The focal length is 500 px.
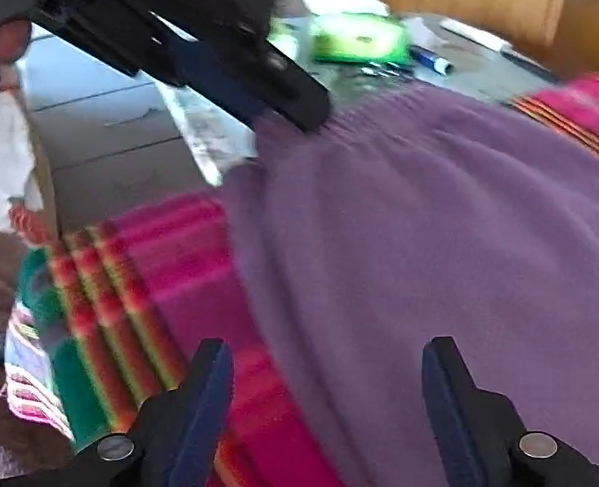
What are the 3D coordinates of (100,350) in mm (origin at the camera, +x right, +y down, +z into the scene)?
(-68, 37, 160)

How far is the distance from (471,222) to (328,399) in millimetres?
85

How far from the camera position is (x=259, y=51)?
152 millimetres

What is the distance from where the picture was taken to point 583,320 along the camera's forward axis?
5.89 inches

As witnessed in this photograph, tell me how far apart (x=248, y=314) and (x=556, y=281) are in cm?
11.0

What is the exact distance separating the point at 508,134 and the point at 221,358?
0.180 meters

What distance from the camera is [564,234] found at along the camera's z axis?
17.5cm

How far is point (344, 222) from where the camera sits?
0.587ft

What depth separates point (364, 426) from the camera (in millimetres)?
132

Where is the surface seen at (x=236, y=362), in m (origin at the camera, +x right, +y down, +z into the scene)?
(-0.021, 0.038, 0.159)

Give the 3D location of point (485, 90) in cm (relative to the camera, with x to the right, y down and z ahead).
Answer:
(25.2, -20.7, 62.7)

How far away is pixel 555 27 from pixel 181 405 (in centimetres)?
115.7

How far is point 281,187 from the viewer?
19.0 centimetres

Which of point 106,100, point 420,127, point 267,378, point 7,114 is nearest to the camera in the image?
point 267,378

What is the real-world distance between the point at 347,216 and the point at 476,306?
0.184ft

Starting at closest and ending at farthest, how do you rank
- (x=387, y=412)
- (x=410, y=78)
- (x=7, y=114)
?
(x=387, y=412), (x=410, y=78), (x=7, y=114)

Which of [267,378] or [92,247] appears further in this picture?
[92,247]

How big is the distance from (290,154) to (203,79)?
4.7 centimetres

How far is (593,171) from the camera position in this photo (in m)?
0.210

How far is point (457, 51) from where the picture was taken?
745 mm

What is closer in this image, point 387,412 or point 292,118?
point 387,412

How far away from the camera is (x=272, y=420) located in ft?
0.473

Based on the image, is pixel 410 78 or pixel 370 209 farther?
pixel 410 78
